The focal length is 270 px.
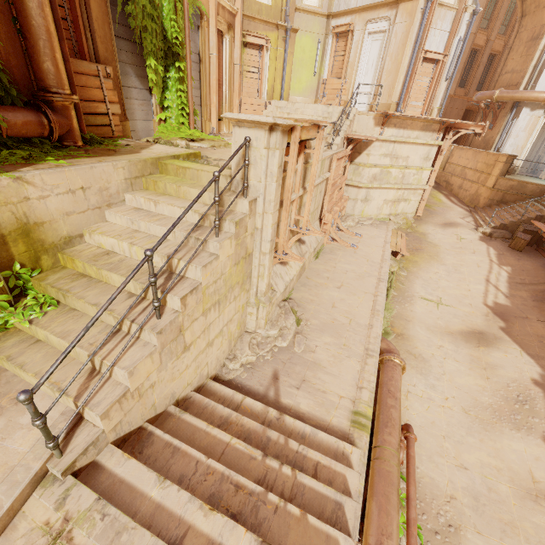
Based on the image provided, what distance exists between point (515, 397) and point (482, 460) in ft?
7.39

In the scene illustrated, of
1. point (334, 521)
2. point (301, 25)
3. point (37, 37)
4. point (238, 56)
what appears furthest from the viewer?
point (301, 25)

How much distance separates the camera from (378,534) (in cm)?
417

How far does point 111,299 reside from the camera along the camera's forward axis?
2.77m

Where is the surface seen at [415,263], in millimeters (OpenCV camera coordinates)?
(6405, -399, 12164)

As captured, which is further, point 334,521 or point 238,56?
point 238,56

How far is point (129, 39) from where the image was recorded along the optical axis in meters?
7.51

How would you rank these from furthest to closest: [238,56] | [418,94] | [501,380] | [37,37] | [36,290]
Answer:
[418,94] → [238,56] → [501,380] → [37,37] → [36,290]

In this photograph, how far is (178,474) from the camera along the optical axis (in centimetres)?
320

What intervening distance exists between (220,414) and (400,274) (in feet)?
31.7

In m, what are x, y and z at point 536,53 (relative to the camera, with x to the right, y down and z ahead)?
(14.02, -11.66, 14.49)

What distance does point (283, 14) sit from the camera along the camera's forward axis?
41.2 feet

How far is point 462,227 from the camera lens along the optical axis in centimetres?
1463

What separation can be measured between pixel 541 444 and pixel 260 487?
7.30 m

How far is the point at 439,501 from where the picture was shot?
5.52 metres

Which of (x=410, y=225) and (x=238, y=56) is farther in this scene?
(x=410, y=225)

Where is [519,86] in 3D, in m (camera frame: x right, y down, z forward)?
(13.86, -10.46, 15.32)

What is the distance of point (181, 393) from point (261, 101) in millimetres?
14251

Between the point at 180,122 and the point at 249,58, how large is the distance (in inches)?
259

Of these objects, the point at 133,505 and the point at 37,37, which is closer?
the point at 133,505

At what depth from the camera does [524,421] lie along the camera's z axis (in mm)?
6766

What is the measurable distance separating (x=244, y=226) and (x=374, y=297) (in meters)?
5.41

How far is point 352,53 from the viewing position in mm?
15211
